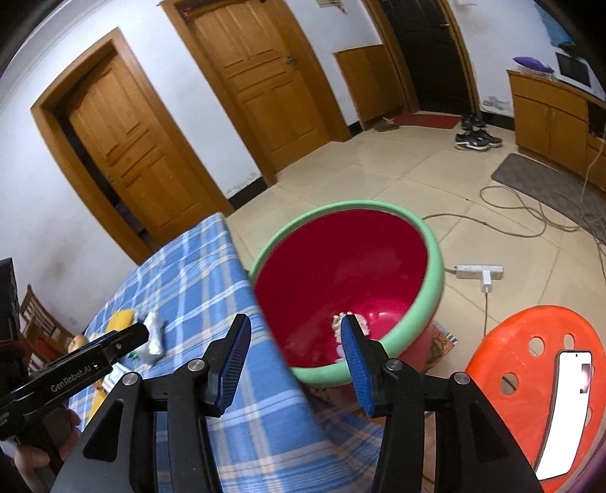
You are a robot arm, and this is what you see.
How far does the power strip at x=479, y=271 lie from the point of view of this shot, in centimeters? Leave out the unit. 61.4
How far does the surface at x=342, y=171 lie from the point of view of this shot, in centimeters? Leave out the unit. 160.8
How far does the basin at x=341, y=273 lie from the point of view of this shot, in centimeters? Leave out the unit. 40.1
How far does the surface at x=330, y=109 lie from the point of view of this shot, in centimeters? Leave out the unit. 187.5
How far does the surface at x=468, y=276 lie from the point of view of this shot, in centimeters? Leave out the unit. 65.4
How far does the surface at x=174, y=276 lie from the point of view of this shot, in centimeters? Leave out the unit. 36.5
